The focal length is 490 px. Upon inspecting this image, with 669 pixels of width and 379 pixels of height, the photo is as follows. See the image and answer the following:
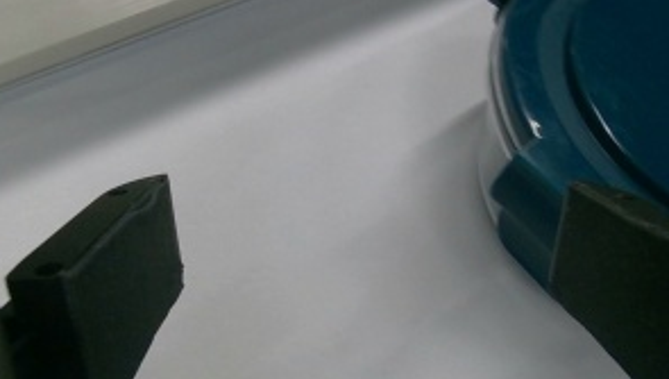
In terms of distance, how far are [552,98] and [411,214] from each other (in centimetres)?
7.2

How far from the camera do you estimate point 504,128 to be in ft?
0.46

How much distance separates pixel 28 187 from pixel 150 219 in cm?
13.0

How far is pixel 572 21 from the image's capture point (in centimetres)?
15.5

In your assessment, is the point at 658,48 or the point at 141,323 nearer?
the point at 141,323

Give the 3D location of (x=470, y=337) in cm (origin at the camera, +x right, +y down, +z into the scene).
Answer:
(4.8, 5.2, 17.1)

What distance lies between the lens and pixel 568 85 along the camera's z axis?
14.4cm

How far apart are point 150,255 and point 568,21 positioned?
14.2 centimetres

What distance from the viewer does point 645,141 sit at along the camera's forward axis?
0.13m

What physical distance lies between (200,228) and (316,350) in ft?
0.21

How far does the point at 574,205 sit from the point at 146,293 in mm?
81

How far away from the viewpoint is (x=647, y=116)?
0.14m

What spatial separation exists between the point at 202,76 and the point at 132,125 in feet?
0.13

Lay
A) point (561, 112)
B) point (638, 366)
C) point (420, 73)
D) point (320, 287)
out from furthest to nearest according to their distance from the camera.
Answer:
point (420, 73), point (320, 287), point (561, 112), point (638, 366)

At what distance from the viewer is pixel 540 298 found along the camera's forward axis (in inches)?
7.13

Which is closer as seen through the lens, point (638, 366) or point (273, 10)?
point (638, 366)

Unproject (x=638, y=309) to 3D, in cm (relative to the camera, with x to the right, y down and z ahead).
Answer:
(5.1, 2.0, 8.1)

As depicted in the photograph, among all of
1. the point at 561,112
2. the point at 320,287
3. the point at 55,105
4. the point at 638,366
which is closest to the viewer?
the point at 638,366

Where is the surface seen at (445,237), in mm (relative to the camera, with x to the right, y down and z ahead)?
(43, 19, 191)

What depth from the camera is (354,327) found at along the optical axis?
6.66 inches

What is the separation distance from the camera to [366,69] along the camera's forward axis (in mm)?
233

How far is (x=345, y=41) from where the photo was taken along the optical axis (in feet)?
0.79

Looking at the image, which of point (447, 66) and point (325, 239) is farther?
point (447, 66)
